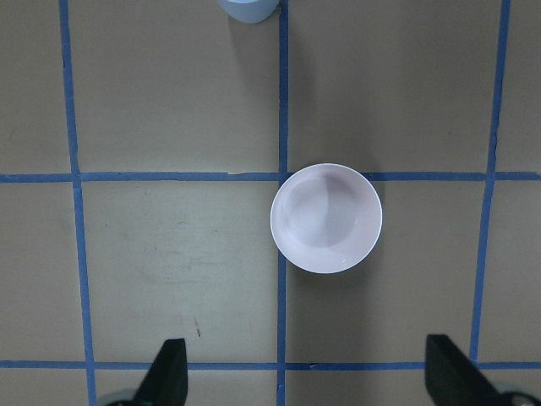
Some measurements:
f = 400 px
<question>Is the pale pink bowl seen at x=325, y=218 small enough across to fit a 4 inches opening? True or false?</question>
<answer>false</answer>
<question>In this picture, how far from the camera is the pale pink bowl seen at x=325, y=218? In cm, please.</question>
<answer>45.6 centimetres</answer>
